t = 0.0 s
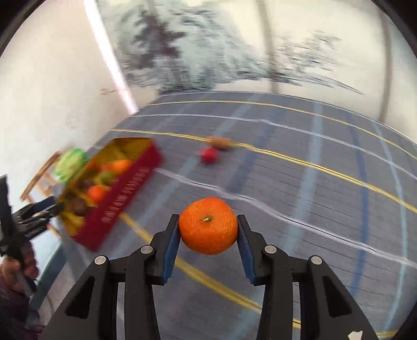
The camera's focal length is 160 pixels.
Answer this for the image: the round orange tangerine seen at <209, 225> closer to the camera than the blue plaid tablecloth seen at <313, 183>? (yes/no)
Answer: Yes
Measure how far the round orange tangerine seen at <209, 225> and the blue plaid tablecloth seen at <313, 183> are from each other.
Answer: Approx. 18.9 centimetres
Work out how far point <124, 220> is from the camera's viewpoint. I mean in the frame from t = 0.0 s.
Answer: Approx. 23.2 centimetres
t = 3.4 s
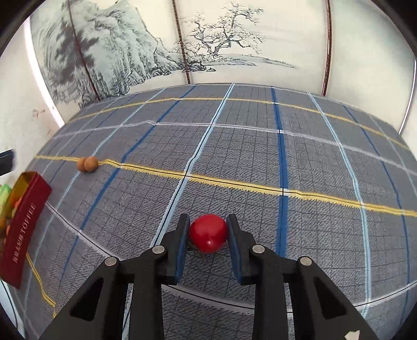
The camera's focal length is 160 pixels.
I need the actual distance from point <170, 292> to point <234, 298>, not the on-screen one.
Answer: Approx. 4.9 centimetres
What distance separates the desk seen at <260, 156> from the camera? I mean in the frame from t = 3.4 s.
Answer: Approx. 18.2 centimetres
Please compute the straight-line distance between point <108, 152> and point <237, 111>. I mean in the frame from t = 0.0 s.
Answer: Approx. 36.8 centimetres
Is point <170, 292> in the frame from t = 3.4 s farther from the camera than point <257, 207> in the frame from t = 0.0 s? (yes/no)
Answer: No
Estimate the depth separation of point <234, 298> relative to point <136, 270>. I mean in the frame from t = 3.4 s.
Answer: Approx. 3.0 centimetres
